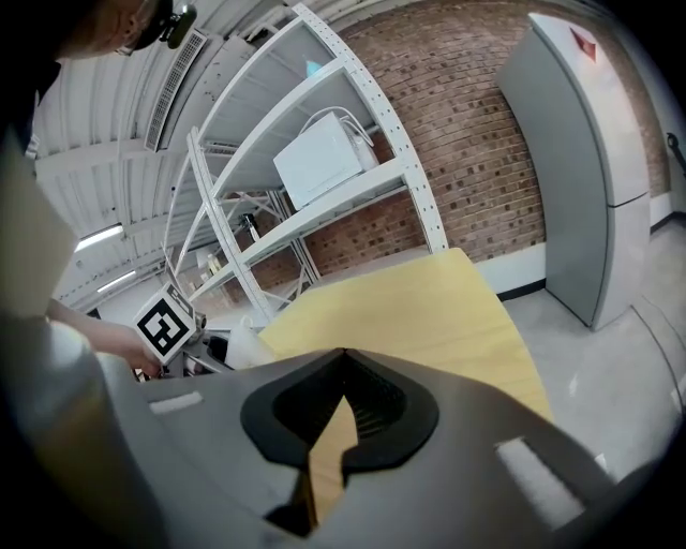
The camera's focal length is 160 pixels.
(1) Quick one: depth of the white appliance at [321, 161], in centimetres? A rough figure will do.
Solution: 47 cm
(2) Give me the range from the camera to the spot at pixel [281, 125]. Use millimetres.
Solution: 512 mm
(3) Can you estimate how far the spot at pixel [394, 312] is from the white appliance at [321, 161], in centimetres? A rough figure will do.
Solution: 51 cm
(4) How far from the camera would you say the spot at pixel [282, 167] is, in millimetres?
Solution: 527 mm
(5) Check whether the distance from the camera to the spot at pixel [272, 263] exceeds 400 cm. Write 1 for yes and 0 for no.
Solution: 0
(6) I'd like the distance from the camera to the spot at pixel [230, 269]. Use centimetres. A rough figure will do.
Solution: 87 cm
